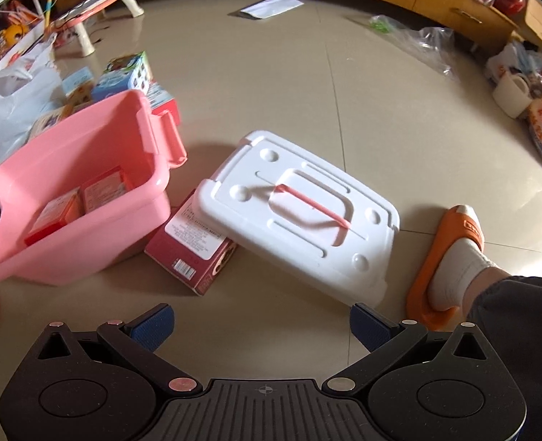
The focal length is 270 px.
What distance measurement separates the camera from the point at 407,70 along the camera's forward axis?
25.51 inches

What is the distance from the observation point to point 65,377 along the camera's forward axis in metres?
0.042

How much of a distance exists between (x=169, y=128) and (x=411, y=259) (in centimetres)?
40.3

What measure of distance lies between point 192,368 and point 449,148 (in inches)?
26.43

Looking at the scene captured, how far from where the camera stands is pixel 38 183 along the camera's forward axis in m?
0.304

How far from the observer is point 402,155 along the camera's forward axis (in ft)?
1.590

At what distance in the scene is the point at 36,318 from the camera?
11.59 inches

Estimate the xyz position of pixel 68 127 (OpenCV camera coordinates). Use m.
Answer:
(-0.275, -0.136, 0.279)

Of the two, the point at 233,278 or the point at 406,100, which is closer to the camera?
the point at 233,278

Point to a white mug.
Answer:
(509, 94)

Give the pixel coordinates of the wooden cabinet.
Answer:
(466, 15)

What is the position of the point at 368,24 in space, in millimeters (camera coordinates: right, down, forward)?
(374, -752, 773)

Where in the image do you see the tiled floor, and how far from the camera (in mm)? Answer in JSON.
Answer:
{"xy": [275, 97], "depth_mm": 518}

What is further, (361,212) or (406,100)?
(406,100)

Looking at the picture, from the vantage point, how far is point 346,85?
563mm

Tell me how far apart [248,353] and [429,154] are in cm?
52.2

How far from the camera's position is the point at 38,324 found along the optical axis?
291 millimetres

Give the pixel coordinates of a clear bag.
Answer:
(415, 39)

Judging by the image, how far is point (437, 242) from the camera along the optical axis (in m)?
0.382

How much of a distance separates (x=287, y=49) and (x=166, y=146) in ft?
1.709

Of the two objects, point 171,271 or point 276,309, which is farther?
point 276,309
